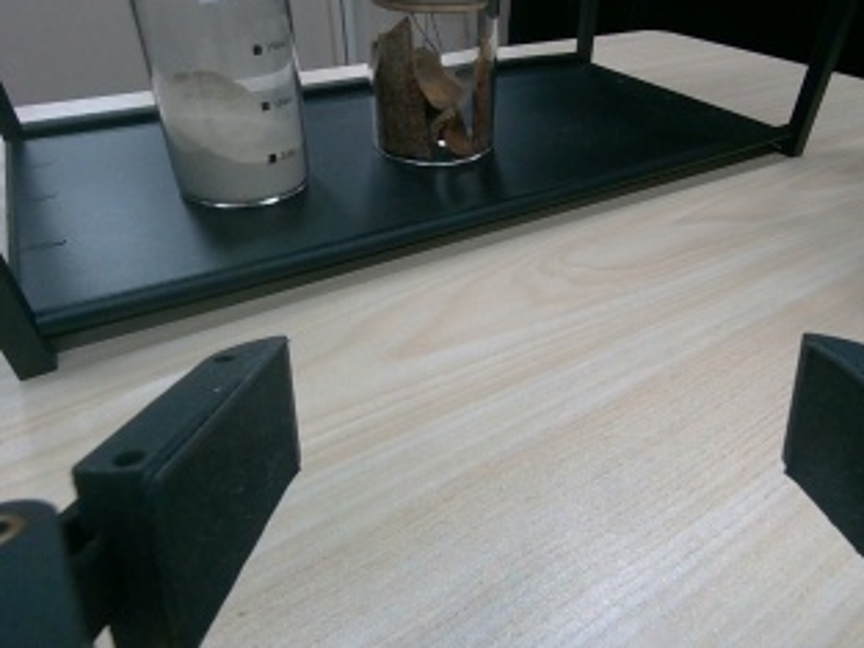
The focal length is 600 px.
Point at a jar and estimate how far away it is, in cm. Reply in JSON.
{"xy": [434, 23], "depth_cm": 26.4}
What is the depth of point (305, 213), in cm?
25.6
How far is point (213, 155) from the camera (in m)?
0.24
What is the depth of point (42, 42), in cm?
126.7
